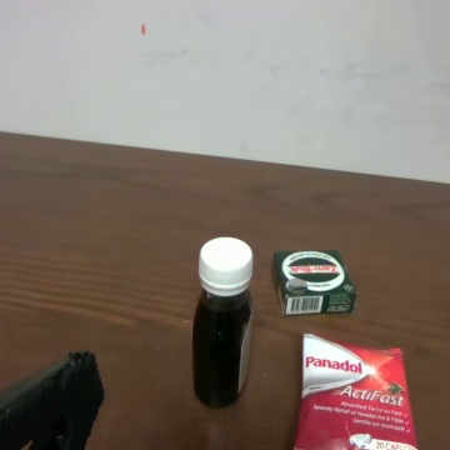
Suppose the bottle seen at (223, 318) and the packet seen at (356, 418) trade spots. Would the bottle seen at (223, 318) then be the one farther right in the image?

yes

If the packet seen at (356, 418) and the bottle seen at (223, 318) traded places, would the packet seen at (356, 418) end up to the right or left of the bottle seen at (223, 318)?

left

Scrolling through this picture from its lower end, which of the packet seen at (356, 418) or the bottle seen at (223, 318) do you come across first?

the packet

